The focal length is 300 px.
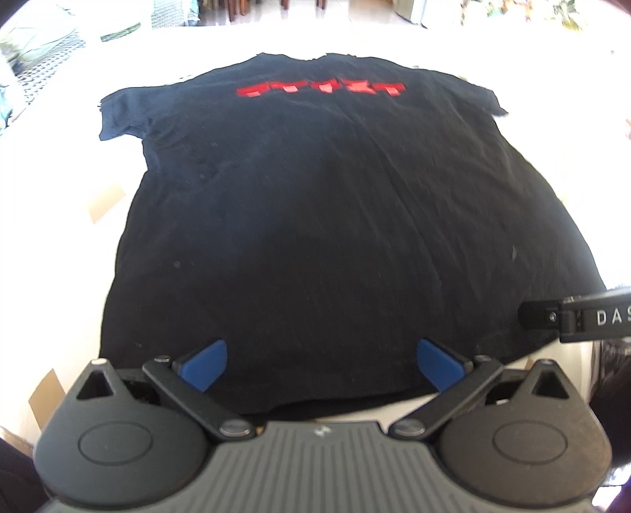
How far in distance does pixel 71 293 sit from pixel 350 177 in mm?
255

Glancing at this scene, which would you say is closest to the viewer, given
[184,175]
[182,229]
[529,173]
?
[182,229]

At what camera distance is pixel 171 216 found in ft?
0.692

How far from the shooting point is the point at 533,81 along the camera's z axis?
490 millimetres

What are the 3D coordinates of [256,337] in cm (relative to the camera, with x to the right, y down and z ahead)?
(-3.9, 3.9, 17.4)

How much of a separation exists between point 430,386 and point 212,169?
240mm

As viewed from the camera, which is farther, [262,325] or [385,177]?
[385,177]

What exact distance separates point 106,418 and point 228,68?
0.471 metres

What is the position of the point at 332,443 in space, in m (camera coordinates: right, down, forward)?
(0.003, 0.037, 0.056)

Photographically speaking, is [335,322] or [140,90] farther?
[140,90]

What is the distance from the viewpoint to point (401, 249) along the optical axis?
210 mm

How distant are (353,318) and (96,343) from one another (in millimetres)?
183

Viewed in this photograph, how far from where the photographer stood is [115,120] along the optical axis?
26.8 cm

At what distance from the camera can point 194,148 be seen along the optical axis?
25.0 centimetres

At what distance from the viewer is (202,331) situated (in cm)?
17.2

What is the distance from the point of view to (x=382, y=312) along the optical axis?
18.7cm

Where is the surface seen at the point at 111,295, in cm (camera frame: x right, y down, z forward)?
(-15.6, 1.6, 17.7)

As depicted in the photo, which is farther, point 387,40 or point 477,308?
point 387,40

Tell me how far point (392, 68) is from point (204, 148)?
1.103 ft

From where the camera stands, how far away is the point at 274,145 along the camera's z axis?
0.253 metres

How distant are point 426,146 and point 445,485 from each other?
0.298 meters

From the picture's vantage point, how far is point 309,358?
6.70 inches

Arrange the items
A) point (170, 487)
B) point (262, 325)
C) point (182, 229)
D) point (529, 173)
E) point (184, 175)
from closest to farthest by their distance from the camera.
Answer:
1. point (170, 487)
2. point (262, 325)
3. point (182, 229)
4. point (184, 175)
5. point (529, 173)
